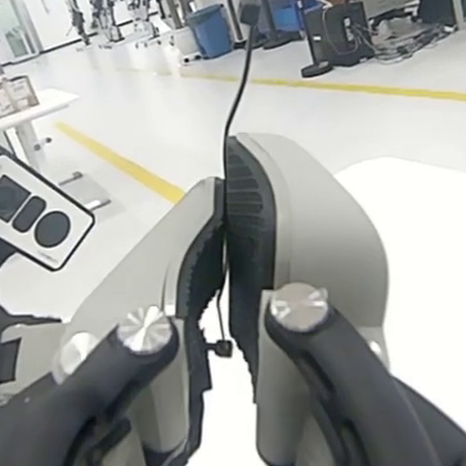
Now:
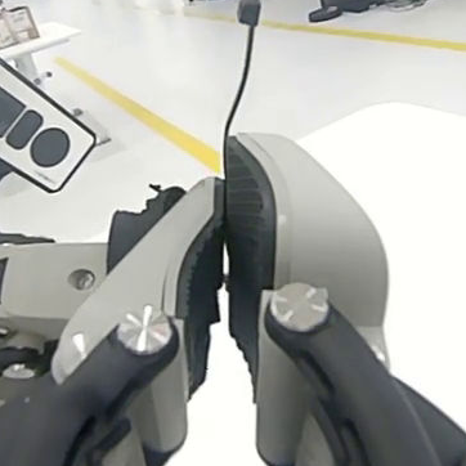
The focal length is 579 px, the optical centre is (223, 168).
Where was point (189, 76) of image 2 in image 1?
[187, 135]
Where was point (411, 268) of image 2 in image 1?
[402, 324]
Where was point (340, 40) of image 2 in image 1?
[333, 94]
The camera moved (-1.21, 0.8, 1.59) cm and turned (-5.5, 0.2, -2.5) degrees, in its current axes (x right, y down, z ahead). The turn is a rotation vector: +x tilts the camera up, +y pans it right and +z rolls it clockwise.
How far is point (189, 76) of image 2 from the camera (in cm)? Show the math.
Match in image 1: (187, 135)
Lens distortion: small
With the camera's turn undone = (187, 135) rotated by (5.5, -0.2, 2.5) degrees = (187, 77)
Disparity in x = 187 − 189 = -2 px, too small to triangulate
Depth ≈ 357.2 cm
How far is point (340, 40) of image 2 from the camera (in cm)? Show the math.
Match in image 1: (333, 94)
Lens distortion: small
With the camera's turn undone = (333, 94) rotated by (5.5, -0.2, 2.5) degrees = (337, 42)
Disparity in x = 337 − 340 = -3 px, too small to triangulate
Depth ≈ 351.4 cm
